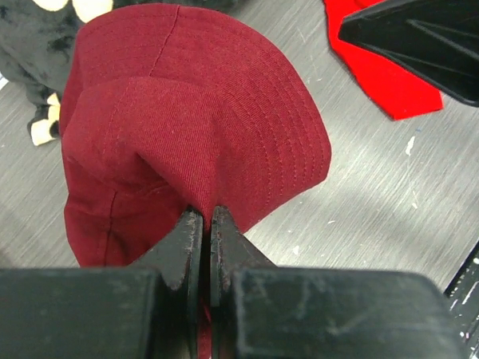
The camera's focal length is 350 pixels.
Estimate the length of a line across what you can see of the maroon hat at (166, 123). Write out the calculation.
Physical size ≈ 12.0 cm
Opposite edges: (63, 153), (304, 85)
Apparent size = √((304 - 63)² + (153 - 85)²) = 250 px
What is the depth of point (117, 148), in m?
0.134
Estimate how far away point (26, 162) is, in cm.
52.4
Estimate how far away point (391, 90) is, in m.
0.528
